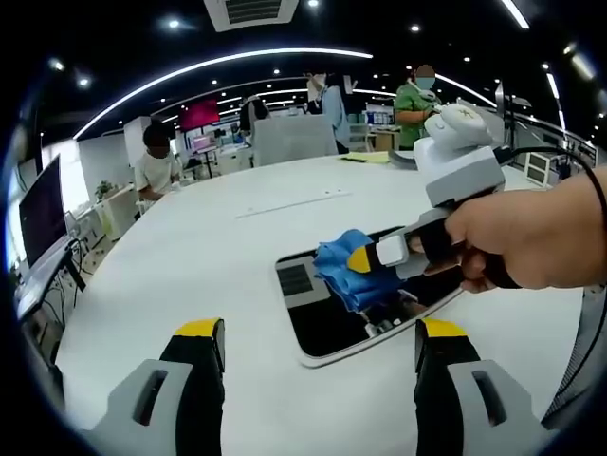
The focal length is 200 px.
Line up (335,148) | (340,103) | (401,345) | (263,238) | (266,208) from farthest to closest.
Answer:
(340,103), (335,148), (266,208), (263,238), (401,345)

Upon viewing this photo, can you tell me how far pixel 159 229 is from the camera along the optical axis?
431 mm

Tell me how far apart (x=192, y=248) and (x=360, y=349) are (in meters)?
0.338

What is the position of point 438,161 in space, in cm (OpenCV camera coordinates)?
(9.0, -5.2, 12.0)

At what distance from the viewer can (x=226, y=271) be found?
273 millimetres

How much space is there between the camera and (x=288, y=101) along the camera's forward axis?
4.801 meters

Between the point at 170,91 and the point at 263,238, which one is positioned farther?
the point at 170,91

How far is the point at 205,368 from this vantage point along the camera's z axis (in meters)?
0.061

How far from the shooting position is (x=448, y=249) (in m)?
0.134

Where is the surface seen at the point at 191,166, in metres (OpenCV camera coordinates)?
(-2.737, -1.461, 3.669)

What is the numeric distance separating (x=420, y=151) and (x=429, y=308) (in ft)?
0.515

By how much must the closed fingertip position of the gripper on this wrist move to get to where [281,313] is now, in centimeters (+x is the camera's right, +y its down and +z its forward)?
(-3.4, 3.7, 8.0)

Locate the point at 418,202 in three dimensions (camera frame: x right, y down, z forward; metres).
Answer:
(0.242, -0.070, 0.423)

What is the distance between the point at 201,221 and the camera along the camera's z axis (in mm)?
434

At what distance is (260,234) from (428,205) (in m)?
0.368

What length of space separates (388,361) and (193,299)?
0.243 m

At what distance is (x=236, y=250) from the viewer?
0.318 metres

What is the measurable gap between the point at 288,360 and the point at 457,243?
0.586 ft

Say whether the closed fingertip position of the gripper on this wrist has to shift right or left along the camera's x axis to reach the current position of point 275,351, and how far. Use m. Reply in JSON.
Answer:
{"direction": "left", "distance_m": 0.035}

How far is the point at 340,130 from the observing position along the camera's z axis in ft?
6.497

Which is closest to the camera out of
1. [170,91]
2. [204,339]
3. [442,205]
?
[204,339]

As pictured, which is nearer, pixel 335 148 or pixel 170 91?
pixel 335 148

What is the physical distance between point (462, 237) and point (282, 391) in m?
0.183

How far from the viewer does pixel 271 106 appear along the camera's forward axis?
4764mm

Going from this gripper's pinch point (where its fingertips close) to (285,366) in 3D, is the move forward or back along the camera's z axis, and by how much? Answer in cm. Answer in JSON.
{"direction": "forward", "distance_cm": 2.6}

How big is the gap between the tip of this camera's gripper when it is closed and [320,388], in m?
0.078

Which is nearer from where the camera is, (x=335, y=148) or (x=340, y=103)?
(x=335, y=148)
